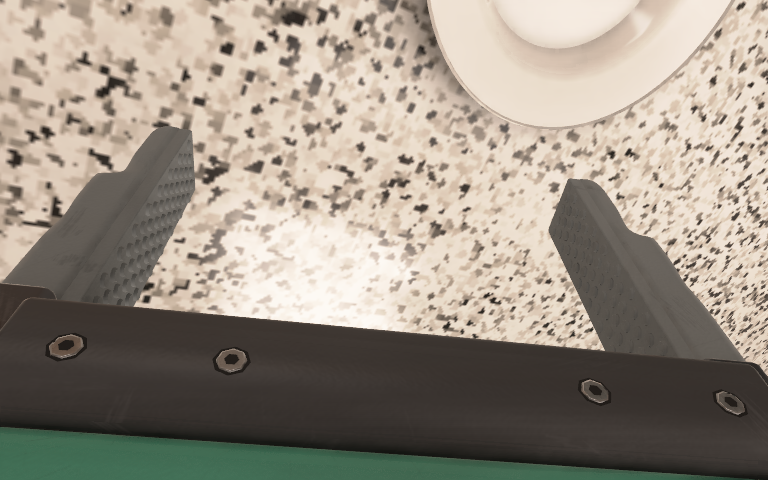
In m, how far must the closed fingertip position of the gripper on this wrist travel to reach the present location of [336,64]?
0.086

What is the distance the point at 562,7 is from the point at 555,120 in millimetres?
49

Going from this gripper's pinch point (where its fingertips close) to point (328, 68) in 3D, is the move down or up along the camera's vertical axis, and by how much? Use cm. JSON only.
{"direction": "up", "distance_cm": 5.4}

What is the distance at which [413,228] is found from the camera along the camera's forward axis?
0.946ft

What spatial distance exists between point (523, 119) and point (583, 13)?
2.17 inches

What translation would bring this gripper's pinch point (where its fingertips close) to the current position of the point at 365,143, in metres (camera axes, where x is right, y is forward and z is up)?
(-0.008, 0.087, 0.028)

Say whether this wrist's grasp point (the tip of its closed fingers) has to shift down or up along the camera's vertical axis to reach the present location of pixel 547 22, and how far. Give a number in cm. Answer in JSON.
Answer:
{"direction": "up", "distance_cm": 8.0}

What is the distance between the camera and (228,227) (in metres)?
0.251

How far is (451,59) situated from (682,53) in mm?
122

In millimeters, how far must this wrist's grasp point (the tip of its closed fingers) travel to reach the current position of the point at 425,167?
109

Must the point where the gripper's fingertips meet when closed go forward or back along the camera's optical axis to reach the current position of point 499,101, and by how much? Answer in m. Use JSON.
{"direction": "forward", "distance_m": 0.074}

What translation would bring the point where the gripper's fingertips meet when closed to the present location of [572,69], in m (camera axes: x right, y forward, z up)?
(0.087, 0.085, 0.061)

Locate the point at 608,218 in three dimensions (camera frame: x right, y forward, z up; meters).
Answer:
(0.061, 0.146, 0.006)

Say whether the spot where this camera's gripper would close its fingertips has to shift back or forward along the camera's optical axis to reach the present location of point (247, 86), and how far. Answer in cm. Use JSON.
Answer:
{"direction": "forward", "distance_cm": 5.5}

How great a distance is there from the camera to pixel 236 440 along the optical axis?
0.064 metres

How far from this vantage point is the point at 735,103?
1.044ft

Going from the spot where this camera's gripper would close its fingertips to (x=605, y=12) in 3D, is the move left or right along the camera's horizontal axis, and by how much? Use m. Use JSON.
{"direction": "right", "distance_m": 0.103}

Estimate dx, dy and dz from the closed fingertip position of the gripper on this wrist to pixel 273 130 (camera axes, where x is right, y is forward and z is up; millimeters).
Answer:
(-47, 68, 30)

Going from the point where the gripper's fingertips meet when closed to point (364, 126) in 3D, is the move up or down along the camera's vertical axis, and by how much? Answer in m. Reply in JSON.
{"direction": "up", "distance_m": 0.034}

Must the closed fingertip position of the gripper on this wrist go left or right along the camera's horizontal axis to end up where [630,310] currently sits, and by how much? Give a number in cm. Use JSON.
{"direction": "right", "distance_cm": 5.6}
